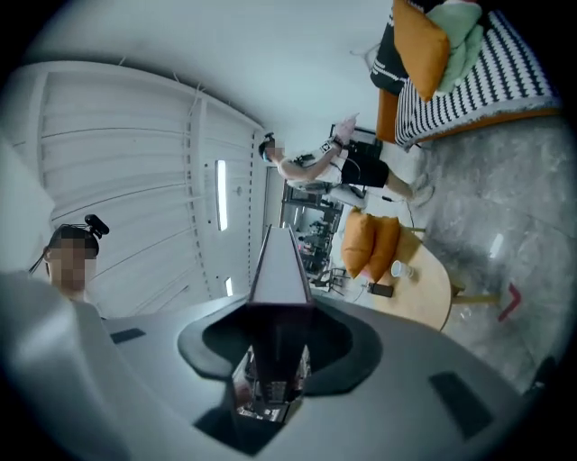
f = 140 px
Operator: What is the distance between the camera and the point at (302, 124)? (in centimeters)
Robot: The camera is 256 centimeters from the point at (302, 124).
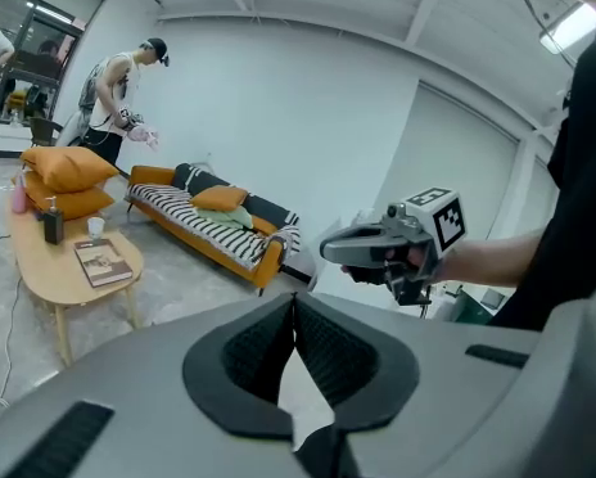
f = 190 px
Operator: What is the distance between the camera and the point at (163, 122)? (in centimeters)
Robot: The camera is 198 centimeters from the point at (163, 122).
